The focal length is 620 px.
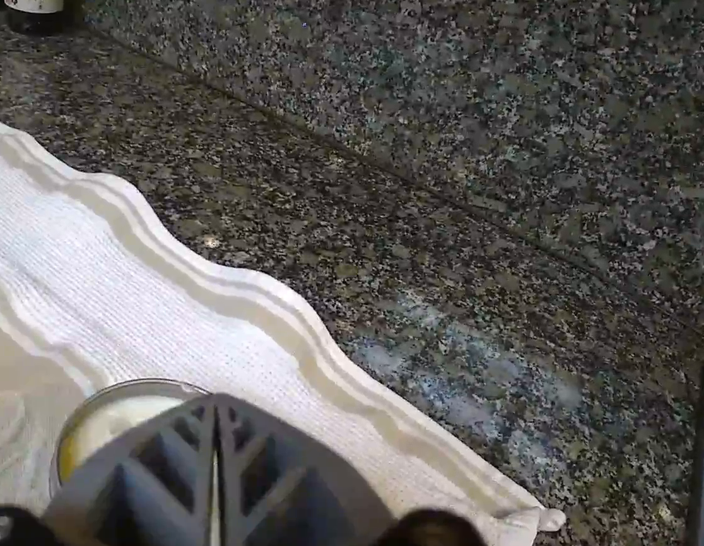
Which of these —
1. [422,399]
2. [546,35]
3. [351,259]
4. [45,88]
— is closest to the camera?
[422,399]

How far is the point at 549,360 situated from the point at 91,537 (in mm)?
403

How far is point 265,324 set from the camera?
0.341m

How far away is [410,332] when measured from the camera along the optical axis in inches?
16.36

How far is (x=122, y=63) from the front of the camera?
63.2 cm

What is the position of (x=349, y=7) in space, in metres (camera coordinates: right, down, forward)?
(0.003, -0.240, 0.548)

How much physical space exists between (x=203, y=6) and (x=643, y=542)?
587mm

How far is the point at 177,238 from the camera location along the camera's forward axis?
0.411 m

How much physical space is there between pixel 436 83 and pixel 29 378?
0.419m

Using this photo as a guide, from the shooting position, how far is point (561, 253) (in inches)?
22.21

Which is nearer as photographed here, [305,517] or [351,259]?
[305,517]

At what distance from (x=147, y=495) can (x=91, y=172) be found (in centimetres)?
40.8

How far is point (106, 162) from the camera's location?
459 millimetres

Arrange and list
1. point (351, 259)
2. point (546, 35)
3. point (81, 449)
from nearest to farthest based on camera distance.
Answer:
point (81, 449) → point (351, 259) → point (546, 35)

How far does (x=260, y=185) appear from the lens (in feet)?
1.660

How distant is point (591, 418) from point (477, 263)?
154mm

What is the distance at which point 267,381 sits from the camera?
32.4 cm

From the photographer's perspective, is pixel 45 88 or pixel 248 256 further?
pixel 45 88

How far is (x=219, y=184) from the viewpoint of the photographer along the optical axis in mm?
488

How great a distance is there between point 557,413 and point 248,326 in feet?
0.658

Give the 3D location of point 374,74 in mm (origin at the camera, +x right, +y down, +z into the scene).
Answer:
(25, -182, 566)

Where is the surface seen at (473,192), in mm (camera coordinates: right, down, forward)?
(112, -72, 575)
